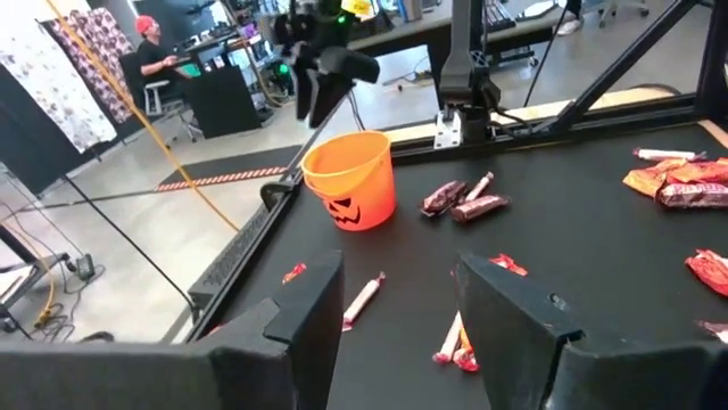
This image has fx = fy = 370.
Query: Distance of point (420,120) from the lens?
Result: 307.6 centimetres.
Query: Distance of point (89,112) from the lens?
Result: 509.4 centimetres.
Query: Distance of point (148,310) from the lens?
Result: 204.8 centimetres.
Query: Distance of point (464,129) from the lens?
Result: 69.5 centimetres.
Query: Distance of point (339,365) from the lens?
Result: 40.5 centimetres.
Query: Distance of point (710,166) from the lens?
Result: 46.7 centimetres.
